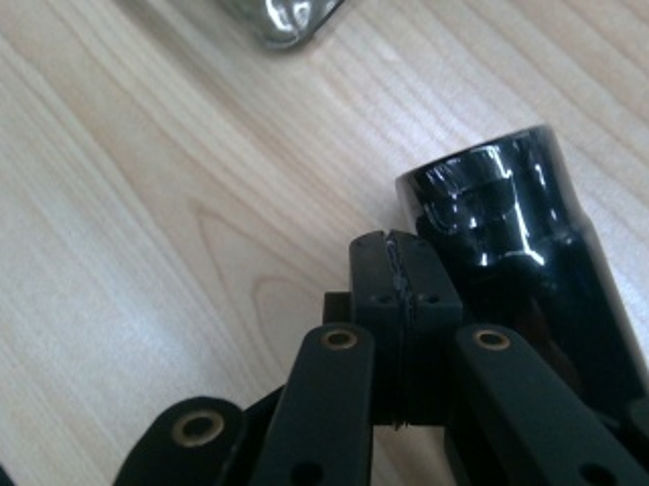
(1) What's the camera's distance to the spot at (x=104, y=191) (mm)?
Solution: Roughly 144 mm
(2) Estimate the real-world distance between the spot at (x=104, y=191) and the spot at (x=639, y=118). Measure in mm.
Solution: Roughly 162 mm
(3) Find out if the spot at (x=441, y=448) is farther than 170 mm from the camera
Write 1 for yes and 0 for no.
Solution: 0
